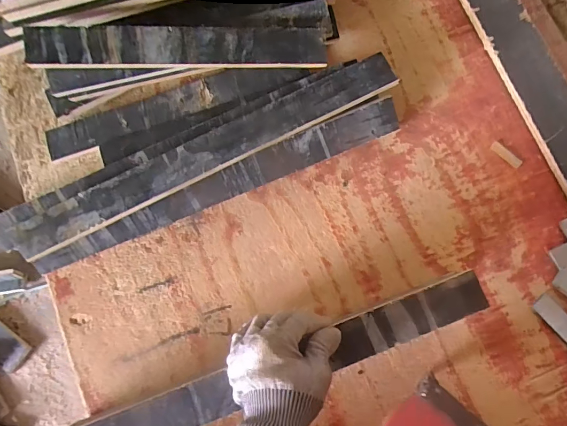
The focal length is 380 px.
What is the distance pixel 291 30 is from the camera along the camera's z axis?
0.519 m

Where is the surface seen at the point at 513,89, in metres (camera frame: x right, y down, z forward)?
(0.323, -0.173, 0.513)

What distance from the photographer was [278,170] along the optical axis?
0.518m

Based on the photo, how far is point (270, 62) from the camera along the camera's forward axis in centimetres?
51.1

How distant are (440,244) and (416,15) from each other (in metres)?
0.343

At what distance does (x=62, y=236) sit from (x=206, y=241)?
0.562 feet

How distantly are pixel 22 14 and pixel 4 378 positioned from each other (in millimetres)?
1104

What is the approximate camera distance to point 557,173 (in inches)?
19.32

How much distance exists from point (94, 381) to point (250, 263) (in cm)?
24.5

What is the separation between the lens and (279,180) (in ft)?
1.743

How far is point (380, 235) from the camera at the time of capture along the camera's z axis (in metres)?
0.505

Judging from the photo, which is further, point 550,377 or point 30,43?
point 30,43

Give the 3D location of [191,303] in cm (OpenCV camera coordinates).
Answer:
(-12.0, 11.9, 51.8)

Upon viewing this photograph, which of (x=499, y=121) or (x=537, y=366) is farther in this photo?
(x=499, y=121)

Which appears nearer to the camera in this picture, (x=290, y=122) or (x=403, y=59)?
(x=290, y=122)

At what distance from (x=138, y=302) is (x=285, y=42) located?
397 mm

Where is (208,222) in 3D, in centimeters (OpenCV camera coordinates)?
(-10.0, 1.3, 53.4)

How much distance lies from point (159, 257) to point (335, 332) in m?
0.260

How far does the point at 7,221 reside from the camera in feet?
1.784

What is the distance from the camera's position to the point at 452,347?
1.545 feet

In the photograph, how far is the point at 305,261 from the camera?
509 millimetres
